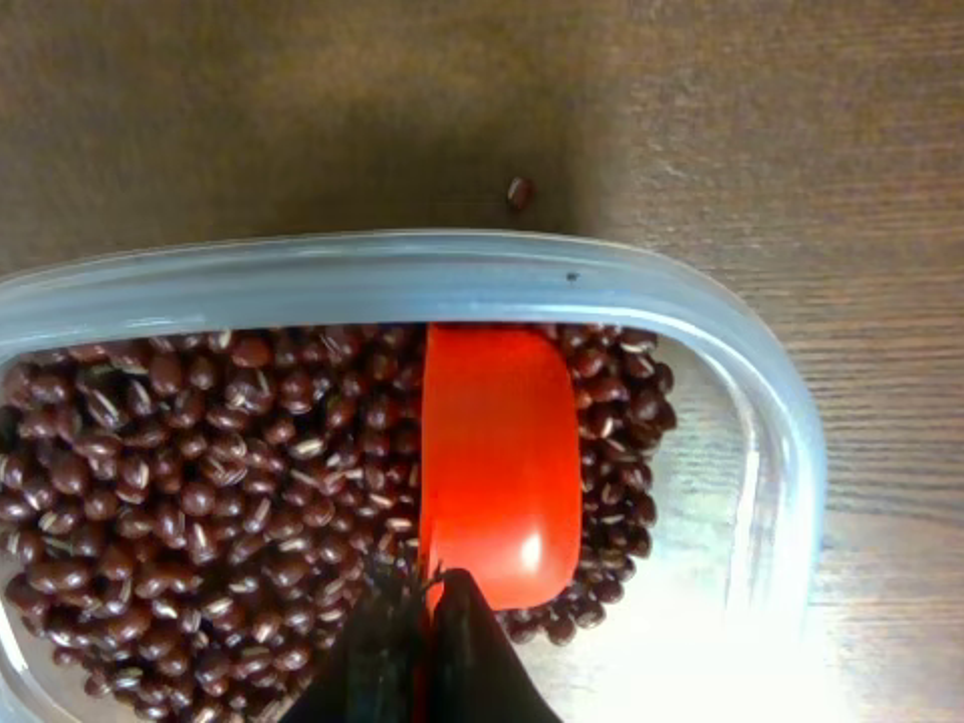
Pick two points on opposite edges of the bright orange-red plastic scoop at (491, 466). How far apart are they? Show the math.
Physical size: about 2.8 cm
Edge pixels: (422, 466), (579, 466)
Size in the image = 579 - 422 = 157 px
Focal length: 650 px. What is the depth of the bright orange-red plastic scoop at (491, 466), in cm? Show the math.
Distance from the camera = focal length * physical size / size in the image = 650 * 2.8 / 157 = 11.6 cm
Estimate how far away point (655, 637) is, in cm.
21.2
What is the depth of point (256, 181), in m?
0.16
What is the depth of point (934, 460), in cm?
18.6
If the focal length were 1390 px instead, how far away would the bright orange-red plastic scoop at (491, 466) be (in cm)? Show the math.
Distance from the camera = focal length * physical size / size in the image = 1390 * 2.8 / 157 = 24.8 cm
